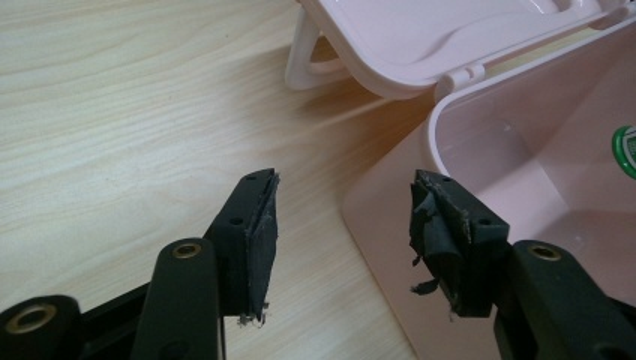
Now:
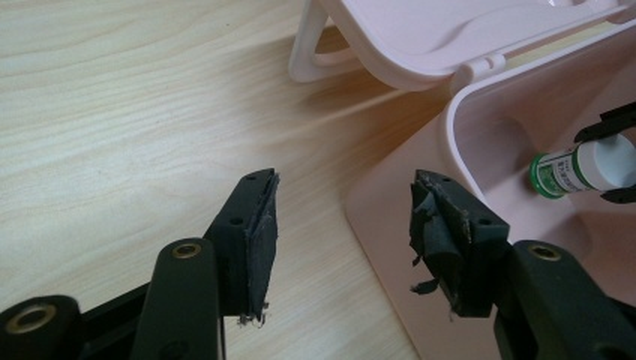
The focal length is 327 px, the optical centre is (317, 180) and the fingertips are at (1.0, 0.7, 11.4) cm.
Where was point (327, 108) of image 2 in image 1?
[323, 115]
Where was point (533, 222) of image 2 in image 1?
[528, 222]
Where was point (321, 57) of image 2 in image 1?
[316, 66]
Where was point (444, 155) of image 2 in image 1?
[427, 160]
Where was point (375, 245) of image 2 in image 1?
[371, 245]
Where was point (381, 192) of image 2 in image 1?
[374, 195]
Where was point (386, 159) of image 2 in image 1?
[379, 163]
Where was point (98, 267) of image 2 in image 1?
[106, 270]
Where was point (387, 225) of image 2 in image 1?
[382, 226]
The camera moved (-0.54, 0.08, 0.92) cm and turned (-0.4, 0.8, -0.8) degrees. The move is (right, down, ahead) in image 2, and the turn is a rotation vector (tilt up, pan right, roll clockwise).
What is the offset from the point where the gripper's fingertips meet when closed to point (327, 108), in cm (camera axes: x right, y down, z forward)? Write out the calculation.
Same point in image 1: (323, 115)
Lens distortion: small
Corrected for the turn = (323, 115) rotated by (0.4, -0.8, 0.8) degrees = (319, 113)
Shift in x = 319 - 327 = -8 px, too small to triangulate
Depth ≈ 25.7 cm
Right of the camera = (x - centre x) × depth / focal length = (327 - 317) × 25.7 / 327 = 0.8 cm
Down from the camera = (y - centre y) × depth / focal length = (108 - 180) × 25.7 / 327 = -5.7 cm
From the fingertips = (right, down, depth) - fingertips = (0.8, -5.7, 25.7) - (1.0, 0.7, 11.4) = (-0.2, -6.4, 14.3) cm
Between the fingers? no
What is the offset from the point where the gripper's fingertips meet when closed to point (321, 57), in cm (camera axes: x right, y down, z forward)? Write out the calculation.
Same point in image 1: (316, 66)
Lens distortion: small
Corrected for the turn = (316, 66) rotated by (0.4, -0.8, 0.8) degrees = (313, 63)
Shift in x = 313 - 321 = -8 px, too small to triangulate
Depth ≈ 22.6 cm
Right of the camera = (x - centre x) × depth / focal length = (321 - 317) × 22.6 / 327 = 0.3 cm
Down from the camera = (y - centre y) × depth / focal length = (57 - 180) × 22.6 / 327 = -8.5 cm
From the fingertips = (right, down, depth) - fingertips = (0.3, -8.5, 22.6) - (1.0, 0.7, 11.4) = (-0.7, -9.2, 11.2) cm
Between the fingers? no
